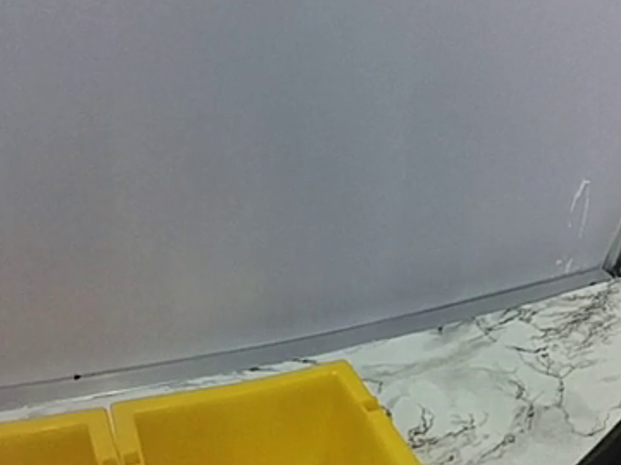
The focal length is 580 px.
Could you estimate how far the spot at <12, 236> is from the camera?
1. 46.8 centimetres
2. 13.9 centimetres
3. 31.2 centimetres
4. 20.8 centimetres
3
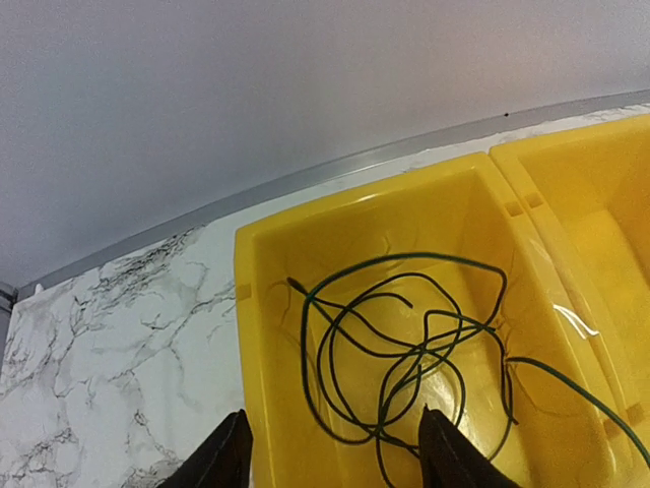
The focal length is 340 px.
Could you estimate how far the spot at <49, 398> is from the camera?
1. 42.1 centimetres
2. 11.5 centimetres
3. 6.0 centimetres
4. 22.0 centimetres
4
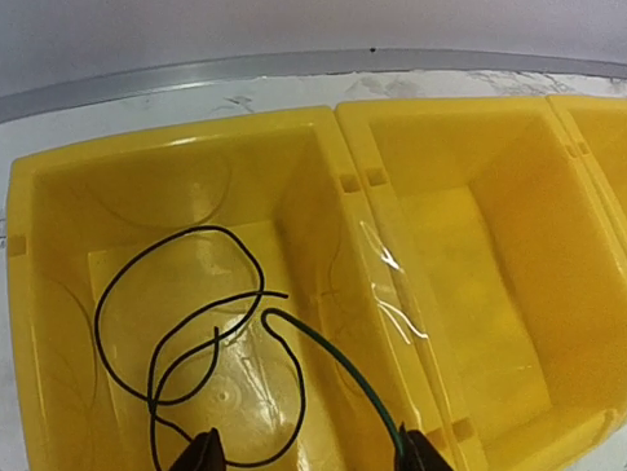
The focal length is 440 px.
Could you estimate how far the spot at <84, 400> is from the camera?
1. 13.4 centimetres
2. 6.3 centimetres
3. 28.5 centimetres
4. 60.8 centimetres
1
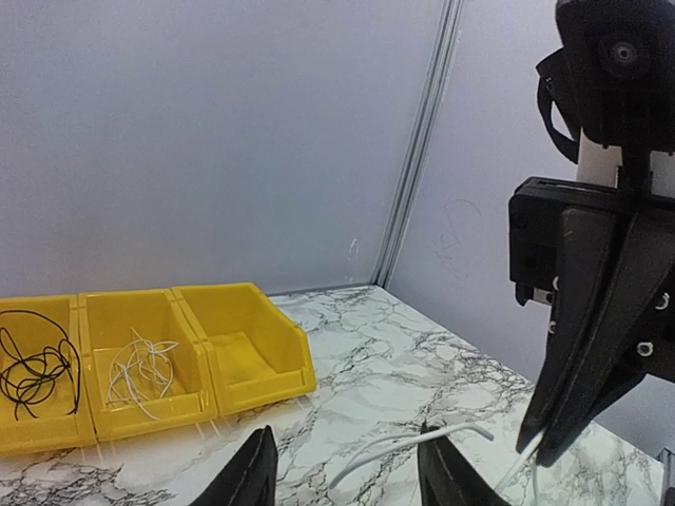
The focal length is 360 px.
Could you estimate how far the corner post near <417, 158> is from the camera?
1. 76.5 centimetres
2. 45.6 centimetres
1
